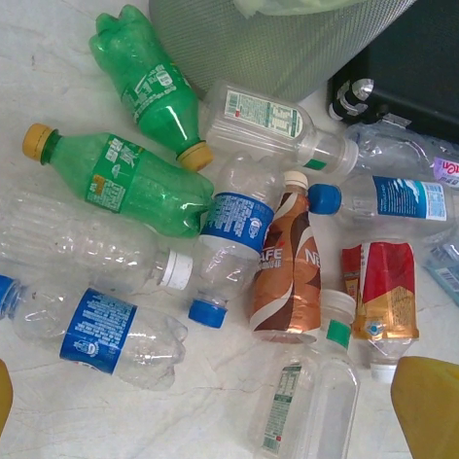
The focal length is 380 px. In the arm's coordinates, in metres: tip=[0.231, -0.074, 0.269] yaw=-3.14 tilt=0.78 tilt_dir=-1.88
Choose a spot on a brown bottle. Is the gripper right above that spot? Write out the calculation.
Brown bottle: pixel (286, 267)
Spot straight below the gripper: (120, 356)
Error right in the picture ≈ 0.136 m
Error up in the picture ≈ 0.071 m
Picture right, in the arm's axes = (cos(yaw), sin(yaw)) = (cos(-3.14), sin(-3.14)) = (-1.000, -0.002)
Picture up, in the arm's axes = (-sin(yaw), cos(yaw)) = (0.002, -1.000)
Move = error right · picture right + error up · picture up = 0.136 · (-1.000, -0.002) + 0.071 · (0.002, -1.000) = (-0.136, -0.071) m
New position = tip + move = (0.231, -0.074) + (-0.136, -0.071) = (0.095, -0.145) m
Distance to move = √((-0.136)² + (-0.071)²) = 0.153 m
Lined up (within 0.02 m)? 0.153 ≥ 0.02, so no
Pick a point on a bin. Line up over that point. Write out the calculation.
Bin: pixel (281, 39)
Spot straight below the gripper: (120, 356)
Error right in the picture ≈ 0.104 m
Error up in the picture ≈ 0.235 m
Picture right, in the arm's axes = (cos(yaw), sin(yaw)) = (cos(-3.14), sin(-3.14)) = (-1.000, -0.002)
Picture up, in the arm's axes = (-sin(yaw), cos(yaw)) = (0.002, -1.000)
Move = error right · picture right + error up · picture up = 0.104 · (-1.000, -0.002) + 0.235 · (0.002, -1.000) = (-0.104, -0.235) m
New position = tip + move = (0.231, -0.074) + (-0.104, -0.235) = (0.127, -0.309) m
Distance to move = √((-0.104)² + (-0.235)²) = 0.257 m
Lined up already (within 0.02 m)? 0.257 ≥ 0.02, so no
